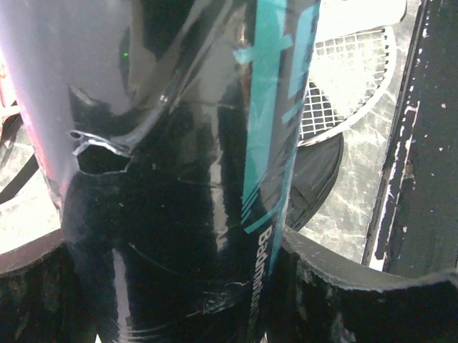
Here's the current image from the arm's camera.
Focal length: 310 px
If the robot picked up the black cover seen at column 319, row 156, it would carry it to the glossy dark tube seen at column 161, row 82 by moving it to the left in the frame.
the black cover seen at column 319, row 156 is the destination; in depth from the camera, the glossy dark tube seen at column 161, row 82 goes farther
